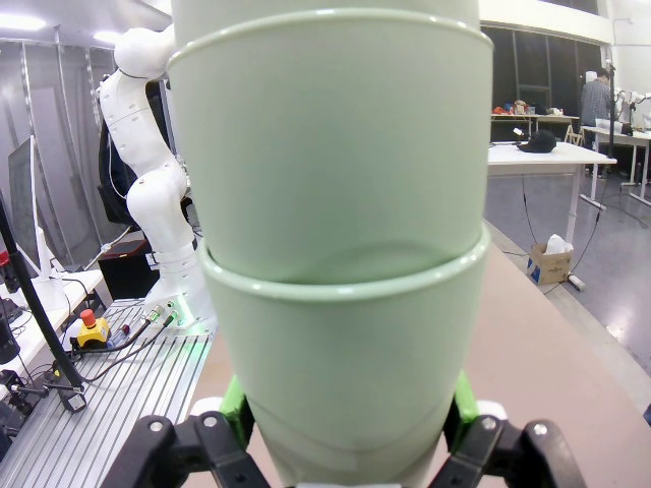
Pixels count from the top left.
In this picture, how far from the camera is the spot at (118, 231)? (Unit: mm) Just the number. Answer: 4110
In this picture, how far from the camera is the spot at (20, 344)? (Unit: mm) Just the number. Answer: 680
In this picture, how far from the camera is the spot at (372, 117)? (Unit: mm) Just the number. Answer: 54
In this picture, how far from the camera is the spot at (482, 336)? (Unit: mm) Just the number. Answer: 530
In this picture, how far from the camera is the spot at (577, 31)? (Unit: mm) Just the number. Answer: 4577
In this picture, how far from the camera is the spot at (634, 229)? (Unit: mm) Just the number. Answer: 2705
